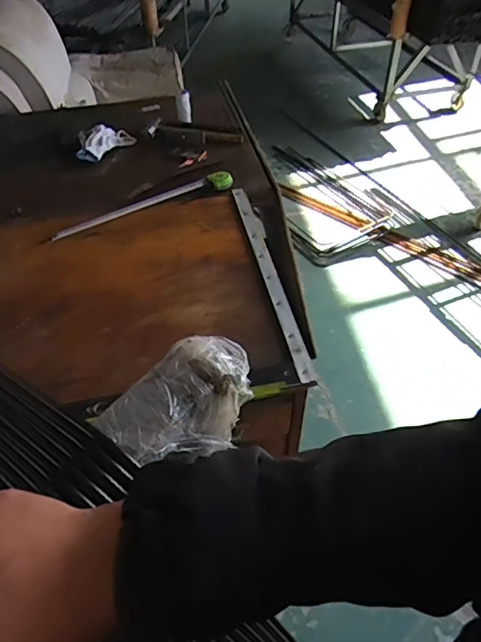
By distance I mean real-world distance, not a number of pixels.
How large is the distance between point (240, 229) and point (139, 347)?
0.431 metres

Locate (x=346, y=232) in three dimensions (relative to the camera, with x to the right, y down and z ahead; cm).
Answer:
(53.8, -44.8, 248.2)

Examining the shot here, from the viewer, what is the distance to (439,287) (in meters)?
2.144

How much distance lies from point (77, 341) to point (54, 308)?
0.134 m

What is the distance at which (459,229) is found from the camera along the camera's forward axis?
245.3cm

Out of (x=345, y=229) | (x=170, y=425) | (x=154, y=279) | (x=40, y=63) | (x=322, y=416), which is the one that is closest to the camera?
(x=170, y=425)

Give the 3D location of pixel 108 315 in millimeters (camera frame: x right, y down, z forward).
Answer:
(-278, -12, 1027)

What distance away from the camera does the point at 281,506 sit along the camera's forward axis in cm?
27.7

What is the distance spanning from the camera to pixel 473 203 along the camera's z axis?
2554mm

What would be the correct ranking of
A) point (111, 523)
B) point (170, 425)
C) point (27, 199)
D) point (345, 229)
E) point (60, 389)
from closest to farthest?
point (111, 523) → point (170, 425) → point (60, 389) → point (27, 199) → point (345, 229)

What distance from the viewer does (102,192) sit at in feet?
4.305

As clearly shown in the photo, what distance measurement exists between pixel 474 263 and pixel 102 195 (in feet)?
5.532

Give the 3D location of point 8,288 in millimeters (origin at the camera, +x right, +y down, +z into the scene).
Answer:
(-534, -76, 1126)

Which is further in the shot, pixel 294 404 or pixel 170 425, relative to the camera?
pixel 294 404

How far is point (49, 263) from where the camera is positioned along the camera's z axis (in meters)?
1.163

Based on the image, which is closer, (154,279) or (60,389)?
(60,389)

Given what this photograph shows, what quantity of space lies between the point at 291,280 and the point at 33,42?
1495mm

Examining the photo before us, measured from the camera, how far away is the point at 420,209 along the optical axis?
8.767 feet

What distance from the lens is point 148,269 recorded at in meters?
1.120

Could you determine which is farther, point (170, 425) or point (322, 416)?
point (322, 416)

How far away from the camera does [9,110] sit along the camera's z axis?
72.49 inches

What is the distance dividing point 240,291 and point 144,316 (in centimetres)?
20.7

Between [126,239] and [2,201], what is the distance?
15.54 inches
